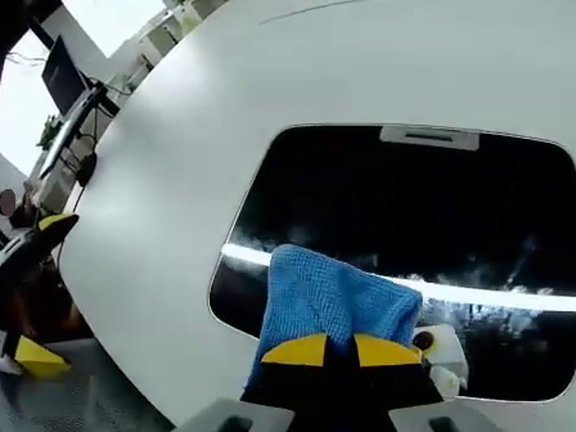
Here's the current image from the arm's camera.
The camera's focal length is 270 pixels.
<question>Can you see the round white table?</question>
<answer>Yes.</answer>
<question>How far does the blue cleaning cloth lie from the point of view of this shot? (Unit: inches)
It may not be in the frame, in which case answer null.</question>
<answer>4.4 inches.</answer>
